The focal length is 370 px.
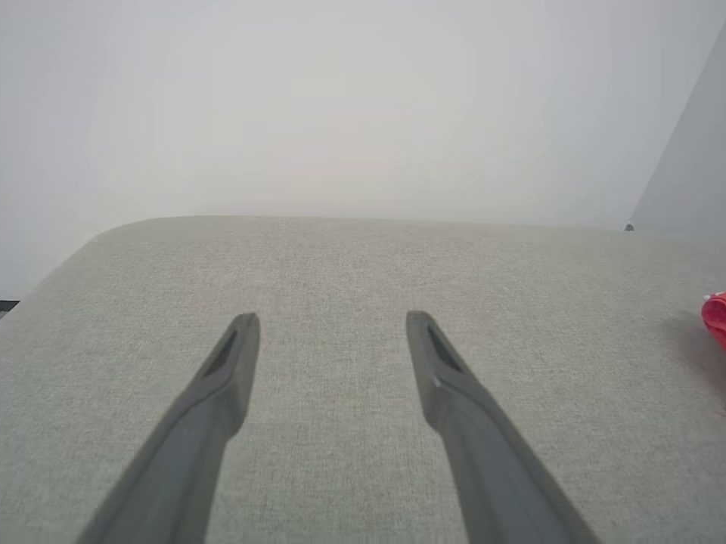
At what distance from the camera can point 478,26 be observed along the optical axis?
0.555 meters

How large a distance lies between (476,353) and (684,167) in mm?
657

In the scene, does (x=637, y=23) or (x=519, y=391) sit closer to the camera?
(x=519, y=391)

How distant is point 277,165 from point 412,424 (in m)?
0.559

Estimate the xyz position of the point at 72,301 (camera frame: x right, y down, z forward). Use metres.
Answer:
(-0.267, 0.027, 0.320)

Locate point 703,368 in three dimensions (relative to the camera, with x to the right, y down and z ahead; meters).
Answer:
(0.248, 0.070, 0.276)

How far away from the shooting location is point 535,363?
0.269 m

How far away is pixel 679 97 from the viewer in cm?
62.5

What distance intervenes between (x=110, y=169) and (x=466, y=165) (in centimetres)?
66.9

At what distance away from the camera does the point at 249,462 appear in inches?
7.98

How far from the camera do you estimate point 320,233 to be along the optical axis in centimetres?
43.2

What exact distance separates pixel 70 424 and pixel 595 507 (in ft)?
0.993

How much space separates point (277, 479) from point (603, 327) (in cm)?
26.7

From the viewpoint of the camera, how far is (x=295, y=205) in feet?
2.339

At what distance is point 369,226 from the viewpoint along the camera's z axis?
0.462 meters

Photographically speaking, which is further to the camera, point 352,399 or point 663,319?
point 663,319

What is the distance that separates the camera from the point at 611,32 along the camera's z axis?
22.36 inches

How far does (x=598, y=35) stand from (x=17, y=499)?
835 millimetres

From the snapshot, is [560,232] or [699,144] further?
[699,144]

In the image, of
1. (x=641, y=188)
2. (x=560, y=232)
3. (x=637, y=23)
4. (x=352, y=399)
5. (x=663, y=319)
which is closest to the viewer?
(x=352, y=399)

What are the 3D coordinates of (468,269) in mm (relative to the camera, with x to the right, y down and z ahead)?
(101, -3, 364)

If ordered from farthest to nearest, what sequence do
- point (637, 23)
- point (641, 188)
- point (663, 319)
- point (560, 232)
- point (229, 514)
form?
point (641, 188) → point (637, 23) → point (560, 232) → point (663, 319) → point (229, 514)

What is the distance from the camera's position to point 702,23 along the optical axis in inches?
22.14
